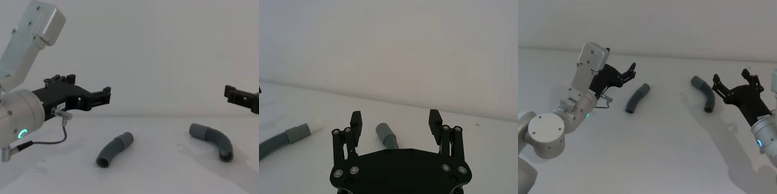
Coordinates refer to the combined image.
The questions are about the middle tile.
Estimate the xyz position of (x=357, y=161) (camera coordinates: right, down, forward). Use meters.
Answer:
(-0.021, 0.044, 0.108)

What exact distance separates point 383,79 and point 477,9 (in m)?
0.252

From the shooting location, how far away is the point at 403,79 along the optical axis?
0.409 m

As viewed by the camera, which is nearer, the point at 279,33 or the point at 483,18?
the point at 483,18

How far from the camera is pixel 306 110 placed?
387 mm

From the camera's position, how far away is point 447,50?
0.345 m

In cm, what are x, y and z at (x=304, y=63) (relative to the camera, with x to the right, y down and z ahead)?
(-24.5, -9.6, 45.6)

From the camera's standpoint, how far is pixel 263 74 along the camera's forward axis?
510 millimetres

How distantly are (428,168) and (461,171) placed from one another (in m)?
0.020

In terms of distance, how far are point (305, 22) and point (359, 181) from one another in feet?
1.378

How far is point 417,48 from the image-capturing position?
35.9 centimetres

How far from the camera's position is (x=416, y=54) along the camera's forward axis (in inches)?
14.42

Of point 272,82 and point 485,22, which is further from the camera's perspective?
point 272,82

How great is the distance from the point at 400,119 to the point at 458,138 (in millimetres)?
241

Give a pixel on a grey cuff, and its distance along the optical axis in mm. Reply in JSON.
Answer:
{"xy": [384, 131], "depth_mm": 290}

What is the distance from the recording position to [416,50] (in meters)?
0.362

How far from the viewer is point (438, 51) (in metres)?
0.350
